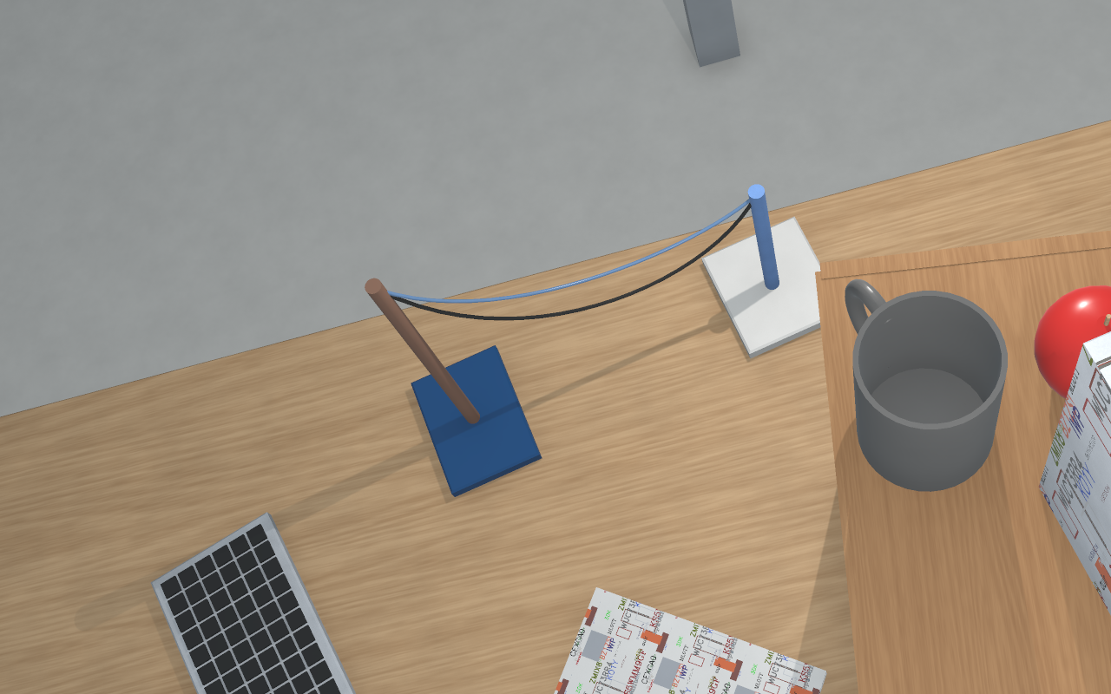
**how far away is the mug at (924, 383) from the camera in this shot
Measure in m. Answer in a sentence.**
The depth of the mug at (924, 383) is 0.84 m.

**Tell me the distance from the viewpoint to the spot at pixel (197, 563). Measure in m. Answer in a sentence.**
The depth of the spot at pixel (197, 563) is 1.36 m.

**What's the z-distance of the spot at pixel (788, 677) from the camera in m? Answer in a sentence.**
Seen from the camera, the spot at pixel (788, 677) lies at a depth of 1.21 m.

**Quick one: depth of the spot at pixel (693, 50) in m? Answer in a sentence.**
The spot at pixel (693, 50) sits 2.22 m from the camera.

